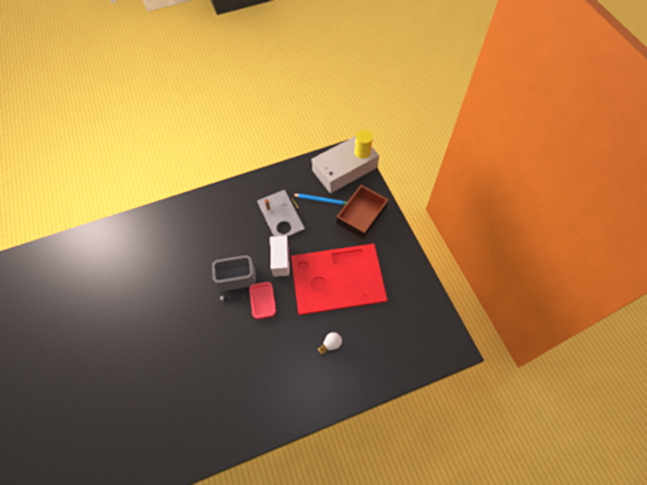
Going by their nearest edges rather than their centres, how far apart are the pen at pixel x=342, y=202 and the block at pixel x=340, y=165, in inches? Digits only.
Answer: 0.8
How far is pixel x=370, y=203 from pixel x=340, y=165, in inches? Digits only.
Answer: 4.9
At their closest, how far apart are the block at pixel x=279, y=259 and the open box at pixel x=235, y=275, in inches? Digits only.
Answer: 1.6
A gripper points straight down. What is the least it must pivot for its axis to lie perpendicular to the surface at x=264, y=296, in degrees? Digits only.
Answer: 1
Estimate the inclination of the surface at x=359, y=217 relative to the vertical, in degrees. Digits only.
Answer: 90
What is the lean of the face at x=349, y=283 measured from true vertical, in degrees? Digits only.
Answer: 90
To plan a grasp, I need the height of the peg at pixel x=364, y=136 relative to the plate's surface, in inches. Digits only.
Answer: 2.5
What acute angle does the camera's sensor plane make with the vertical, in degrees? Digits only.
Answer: 63
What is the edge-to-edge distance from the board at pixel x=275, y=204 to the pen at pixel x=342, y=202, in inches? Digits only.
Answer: 0.6
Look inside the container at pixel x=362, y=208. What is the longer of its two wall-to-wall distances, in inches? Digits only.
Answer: 4.1
